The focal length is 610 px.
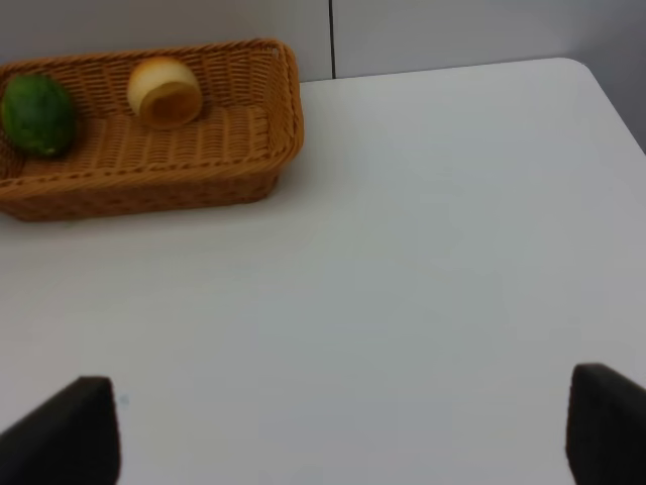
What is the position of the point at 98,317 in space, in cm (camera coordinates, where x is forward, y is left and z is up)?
(47.5, 17.3, -5.5)

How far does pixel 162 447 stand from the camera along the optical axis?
40.0cm

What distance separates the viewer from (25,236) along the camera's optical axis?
541 millimetres

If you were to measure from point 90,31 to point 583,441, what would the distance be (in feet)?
2.116

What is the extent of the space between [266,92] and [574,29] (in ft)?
1.109

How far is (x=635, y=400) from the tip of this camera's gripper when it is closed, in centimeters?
5.1

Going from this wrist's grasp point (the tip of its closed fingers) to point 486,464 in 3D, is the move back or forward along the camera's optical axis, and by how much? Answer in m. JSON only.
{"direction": "forward", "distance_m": 0.259}

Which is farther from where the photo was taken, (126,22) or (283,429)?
(126,22)

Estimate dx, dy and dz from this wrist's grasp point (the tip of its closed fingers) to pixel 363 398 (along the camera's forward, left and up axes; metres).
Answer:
(0.294, -0.025, -0.072)

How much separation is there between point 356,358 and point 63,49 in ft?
1.530

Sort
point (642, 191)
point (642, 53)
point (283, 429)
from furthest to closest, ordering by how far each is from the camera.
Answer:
point (642, 53) → point (642, 191) → point (283, 429)

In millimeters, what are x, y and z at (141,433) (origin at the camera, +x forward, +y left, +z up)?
(408, 119, -125)

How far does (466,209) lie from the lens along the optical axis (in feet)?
1.737

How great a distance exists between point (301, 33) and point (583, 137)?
303 mm

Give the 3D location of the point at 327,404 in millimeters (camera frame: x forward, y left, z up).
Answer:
(412, -5, -107)

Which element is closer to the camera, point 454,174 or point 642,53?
point 454,174

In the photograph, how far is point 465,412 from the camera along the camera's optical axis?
1.320 feet

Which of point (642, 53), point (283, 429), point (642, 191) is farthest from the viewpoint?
point (642, 53)

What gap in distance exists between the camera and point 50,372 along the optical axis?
446mm

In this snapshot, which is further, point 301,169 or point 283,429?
point 301,169

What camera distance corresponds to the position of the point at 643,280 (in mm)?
466

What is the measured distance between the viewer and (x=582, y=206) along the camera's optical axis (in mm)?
523

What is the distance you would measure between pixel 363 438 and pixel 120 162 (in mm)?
380

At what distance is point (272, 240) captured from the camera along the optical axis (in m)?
0.518

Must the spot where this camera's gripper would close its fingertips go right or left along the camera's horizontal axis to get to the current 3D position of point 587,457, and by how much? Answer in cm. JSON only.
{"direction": "right", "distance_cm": 4.4}

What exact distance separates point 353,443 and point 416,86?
41.1 cm

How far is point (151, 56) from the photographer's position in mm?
614
